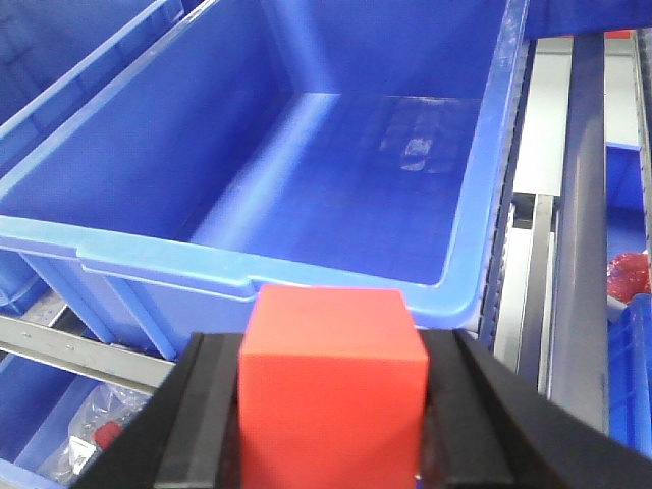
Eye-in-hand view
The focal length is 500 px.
- Report the point-to-point distance between the red cube at pixel column 331, row 393 and the large blue crate at pixel column 306, row 183.
A: 108 cm
B: 12 cm
C: 24 cm
D: 51 cm
- D
- Report the point-to-point distance between the spot at column 403, row 189 and the spot at column 246, row 178.
A: 11 cm
B: 58 cm
C: 34 cm
D: 19 cm
- D
- Report the point-to-point distance between the spot at column 272, row 76 and the spot at column 293, row 248.
A: 31 cm
B: 5 cm
C: 17 cm
D: 9 cm
- A
- Report the point-to-point distance between the spot at column 602, row 358 and the spot at column 377, row 414.
A: 33 cm
B: 53 cm
- A
- I'd like the distance from the camera to the spot at column 293, row 248.
A: 100 cm
B: 191 cm
C: 52 cm
- C
- I'm trying to tell which is farther from the camera, the red cube at pixel column 331, row 393 or the spot at column 403, row 189.
A: the spot at column 403, row 189
B: the red cube at pixel column 331, row 393
- A
